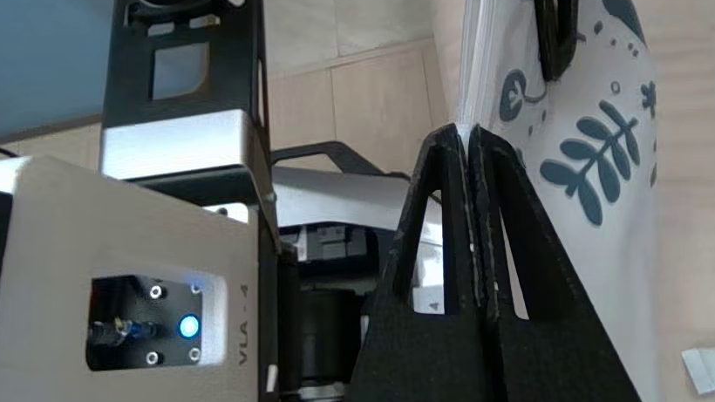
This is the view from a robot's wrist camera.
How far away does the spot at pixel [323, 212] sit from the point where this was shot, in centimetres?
88.6
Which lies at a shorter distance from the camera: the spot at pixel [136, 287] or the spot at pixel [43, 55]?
spot at pixel [136, 287]
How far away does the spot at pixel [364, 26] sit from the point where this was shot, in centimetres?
127.3
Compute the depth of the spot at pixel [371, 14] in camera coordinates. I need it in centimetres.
127.9
